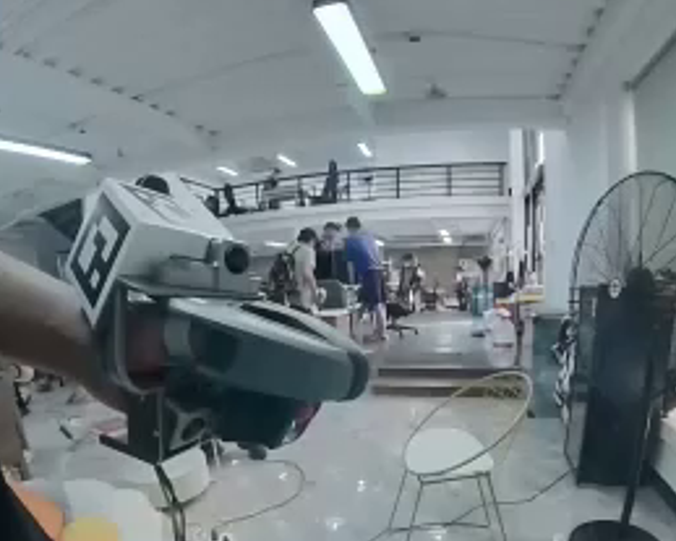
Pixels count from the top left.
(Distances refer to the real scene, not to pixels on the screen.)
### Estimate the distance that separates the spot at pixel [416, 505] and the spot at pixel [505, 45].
3321 millimetres

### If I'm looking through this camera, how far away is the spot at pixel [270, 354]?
175 millimetres

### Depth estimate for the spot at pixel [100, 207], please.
232 millimetres

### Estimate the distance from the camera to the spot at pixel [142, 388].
205 millimetres

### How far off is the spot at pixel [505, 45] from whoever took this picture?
2917 millimetres

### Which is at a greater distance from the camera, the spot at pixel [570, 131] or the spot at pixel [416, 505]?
the spot at pixel [570, 131]

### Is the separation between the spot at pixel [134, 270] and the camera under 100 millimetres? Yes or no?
no

